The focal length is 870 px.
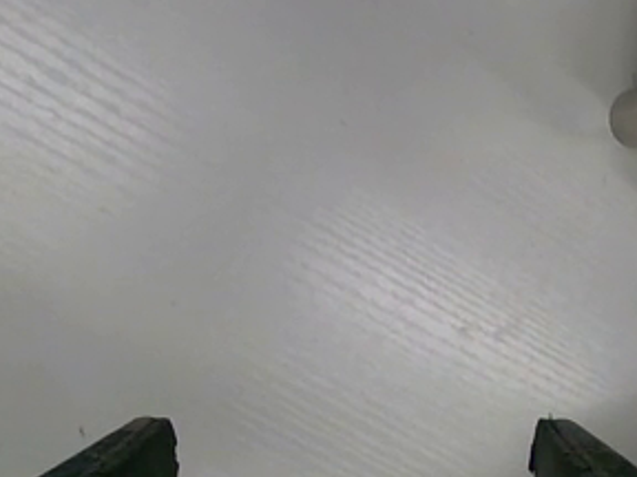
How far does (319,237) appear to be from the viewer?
0.330 meters

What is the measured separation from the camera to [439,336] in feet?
1.133

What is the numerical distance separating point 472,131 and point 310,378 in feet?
0.383

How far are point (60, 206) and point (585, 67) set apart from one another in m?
0.215

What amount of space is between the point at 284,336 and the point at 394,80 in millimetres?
106

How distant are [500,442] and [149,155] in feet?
0.599

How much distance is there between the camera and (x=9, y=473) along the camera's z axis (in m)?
0.299

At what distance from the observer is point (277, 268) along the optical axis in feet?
1.066

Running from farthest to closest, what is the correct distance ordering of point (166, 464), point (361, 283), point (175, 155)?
point (361, 283), point (175, 155), point (166, 464)

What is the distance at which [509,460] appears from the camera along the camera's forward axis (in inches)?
14.03

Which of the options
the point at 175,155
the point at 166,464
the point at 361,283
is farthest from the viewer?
the point at 361,283

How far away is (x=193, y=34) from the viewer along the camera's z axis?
12.38 inches

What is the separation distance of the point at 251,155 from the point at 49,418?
4.59 inches

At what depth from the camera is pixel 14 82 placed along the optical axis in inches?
11.73

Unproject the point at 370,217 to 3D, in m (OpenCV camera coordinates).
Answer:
(0.020, -0.008, 0.335)

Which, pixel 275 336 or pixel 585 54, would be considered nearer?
pixel 275 336

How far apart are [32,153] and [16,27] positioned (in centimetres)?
4.0

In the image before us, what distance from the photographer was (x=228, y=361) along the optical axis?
0.320m

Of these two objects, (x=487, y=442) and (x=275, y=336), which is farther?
(x=487, y=442)

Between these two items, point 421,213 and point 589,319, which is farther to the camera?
point 589,319

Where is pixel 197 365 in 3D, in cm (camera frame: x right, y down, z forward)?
(-4.4, 4.7, 31.7)

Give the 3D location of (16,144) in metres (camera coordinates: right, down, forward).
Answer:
(-0.099, -0.030, 0.298)

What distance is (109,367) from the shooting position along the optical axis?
0.308m
